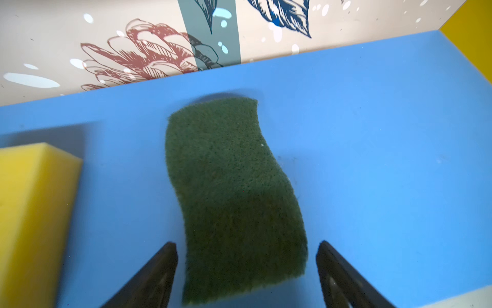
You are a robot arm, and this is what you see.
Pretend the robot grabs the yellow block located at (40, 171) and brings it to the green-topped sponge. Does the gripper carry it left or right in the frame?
right
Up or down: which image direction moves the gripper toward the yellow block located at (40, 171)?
up
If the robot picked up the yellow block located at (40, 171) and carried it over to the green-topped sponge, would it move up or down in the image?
down
